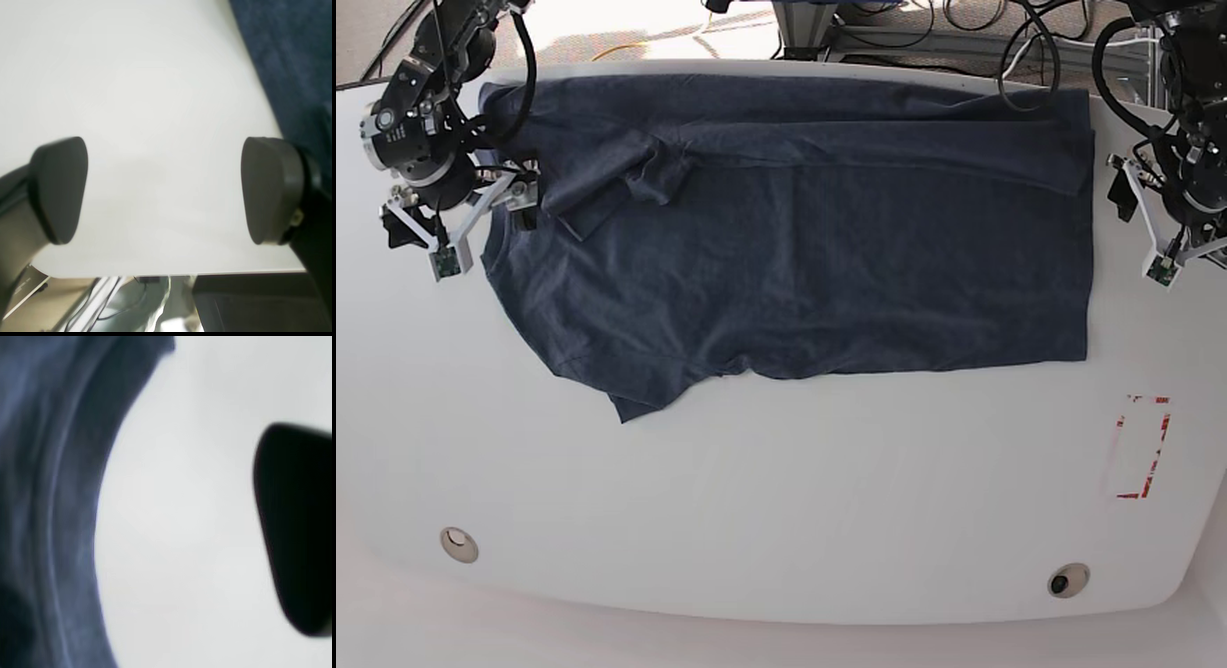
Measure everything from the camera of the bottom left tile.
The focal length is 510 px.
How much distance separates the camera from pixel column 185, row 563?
22.1 centimeters

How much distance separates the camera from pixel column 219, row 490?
22.1 centimeters

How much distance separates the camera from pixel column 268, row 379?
22.0 centimeters

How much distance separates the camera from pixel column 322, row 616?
8.1 centimeters

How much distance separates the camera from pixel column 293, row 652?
25.0 centimeters

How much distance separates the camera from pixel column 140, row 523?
21.0 centimeters

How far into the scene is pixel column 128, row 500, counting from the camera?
20.6 centimeters

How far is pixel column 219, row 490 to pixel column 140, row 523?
3.7 centimeters

